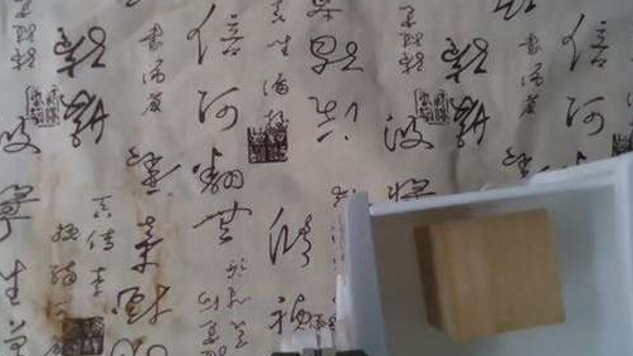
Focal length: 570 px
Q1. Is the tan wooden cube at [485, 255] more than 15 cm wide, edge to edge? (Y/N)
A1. N

